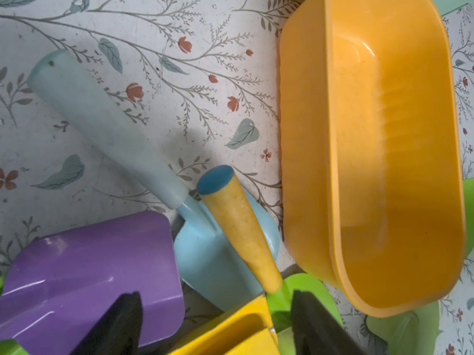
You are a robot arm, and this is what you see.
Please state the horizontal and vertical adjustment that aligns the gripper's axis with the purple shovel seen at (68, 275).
Aligning the claw with the purple shovel seen at (68, 275) in the gripper's frame takes 2.9 in to the left and 0.9 in down.

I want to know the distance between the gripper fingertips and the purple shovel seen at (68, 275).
The fingertips are 3.2 in from the purple shovel seen at (68, 275).

